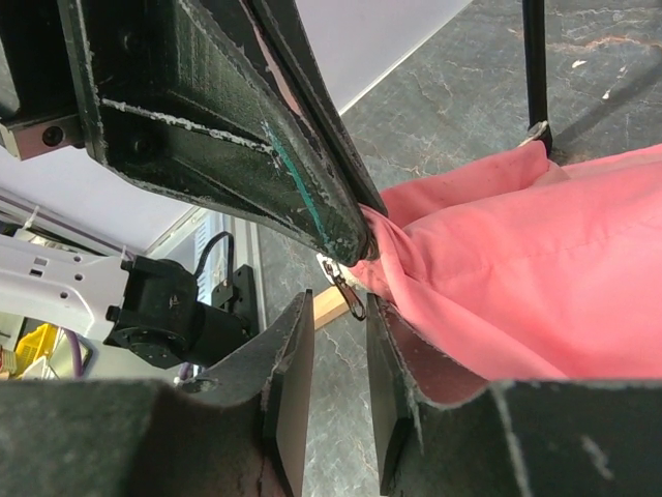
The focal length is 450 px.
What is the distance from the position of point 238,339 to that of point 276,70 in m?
0.399

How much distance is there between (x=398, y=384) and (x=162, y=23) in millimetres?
104

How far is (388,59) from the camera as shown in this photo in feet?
1.860

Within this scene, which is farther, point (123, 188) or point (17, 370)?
point (17, 370)

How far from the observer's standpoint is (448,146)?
42.3cm

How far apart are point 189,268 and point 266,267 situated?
179 mm

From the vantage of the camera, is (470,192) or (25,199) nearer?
(470,192)

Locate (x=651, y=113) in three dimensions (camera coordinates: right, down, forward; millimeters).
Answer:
(226, -95, 306)

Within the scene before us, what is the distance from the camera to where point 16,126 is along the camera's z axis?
11.9cm

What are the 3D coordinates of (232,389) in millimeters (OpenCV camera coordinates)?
(-15, 22, 71)

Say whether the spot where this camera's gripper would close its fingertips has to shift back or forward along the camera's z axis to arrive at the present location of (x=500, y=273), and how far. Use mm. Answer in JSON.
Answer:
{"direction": "back", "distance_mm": 19}

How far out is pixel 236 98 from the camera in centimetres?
11.4

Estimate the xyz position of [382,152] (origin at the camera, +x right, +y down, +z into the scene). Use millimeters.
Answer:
(56, -104, 486)

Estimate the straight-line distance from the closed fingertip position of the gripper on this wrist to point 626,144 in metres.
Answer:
0.276

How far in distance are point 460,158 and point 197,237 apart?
433mm

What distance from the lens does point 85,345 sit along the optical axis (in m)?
0.787

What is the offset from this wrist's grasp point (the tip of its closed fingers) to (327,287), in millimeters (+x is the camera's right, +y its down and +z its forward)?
(-6, 22, 300)

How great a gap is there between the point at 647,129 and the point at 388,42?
0.354 metres

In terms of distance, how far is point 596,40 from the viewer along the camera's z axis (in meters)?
0.362

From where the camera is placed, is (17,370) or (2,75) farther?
(17,370)

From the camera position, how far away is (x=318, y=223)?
12.0 centimetres

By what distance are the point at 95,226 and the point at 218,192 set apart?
69.0 cm

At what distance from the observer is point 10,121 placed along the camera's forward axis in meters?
0.119

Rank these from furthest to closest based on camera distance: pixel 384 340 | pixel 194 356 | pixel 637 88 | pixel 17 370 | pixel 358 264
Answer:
pixel 17 370, pixel 194 356, pixel 637 88, pixel 358 264, pixel 384 340

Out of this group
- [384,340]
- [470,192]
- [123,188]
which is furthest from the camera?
[123,188]

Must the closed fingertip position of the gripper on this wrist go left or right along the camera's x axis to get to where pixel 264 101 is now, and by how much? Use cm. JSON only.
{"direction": "left", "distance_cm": 1.9}

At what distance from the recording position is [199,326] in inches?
17.48
